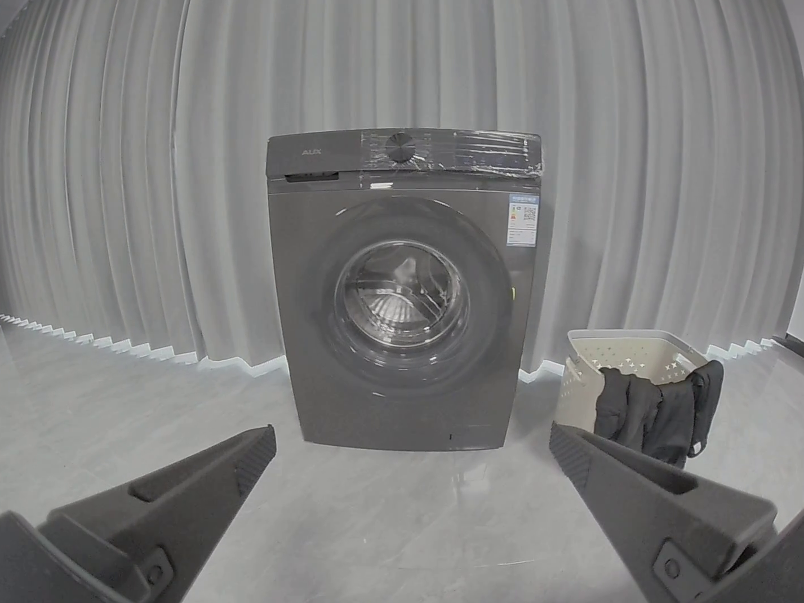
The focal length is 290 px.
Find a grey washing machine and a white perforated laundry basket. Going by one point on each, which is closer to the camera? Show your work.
Grey washing machine: at (404, 236), depth ≈ 61.9 cm
White perforated laundry basket: at (649, 354), depth ≈ 74.4 cm
Compare the depths: 61.9 < 74.4
Answer: grey washing machine
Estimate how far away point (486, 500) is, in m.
0.622
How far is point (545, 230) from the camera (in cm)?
100.1
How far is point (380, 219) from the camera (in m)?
0.611
